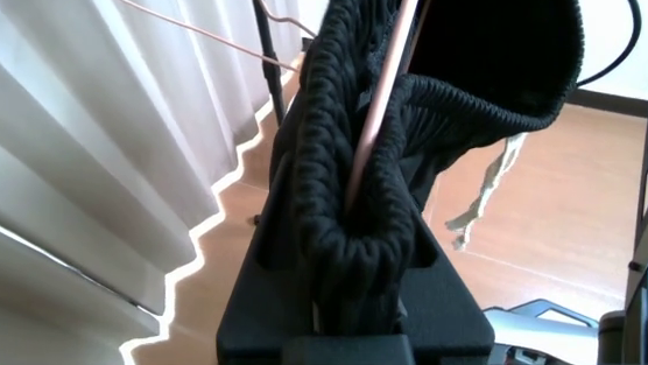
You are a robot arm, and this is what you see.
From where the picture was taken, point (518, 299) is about 1.29 meters away.
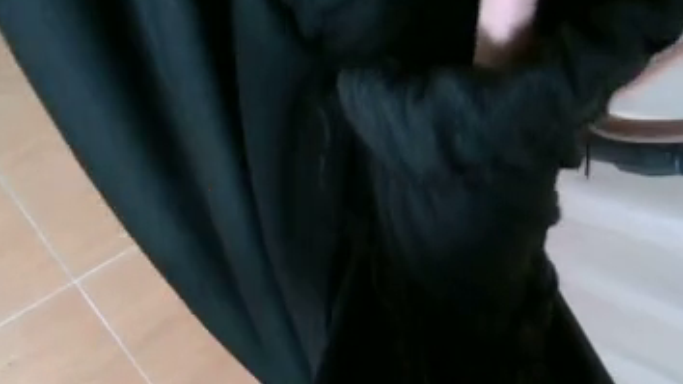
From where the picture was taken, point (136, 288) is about 1.16 meters away.
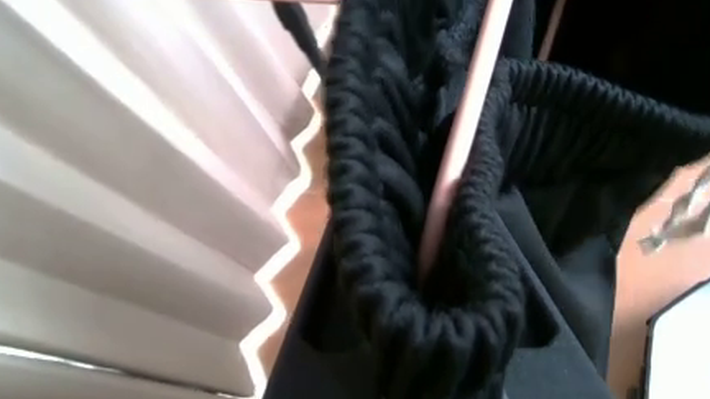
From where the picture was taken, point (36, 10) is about 0.69 meters away.
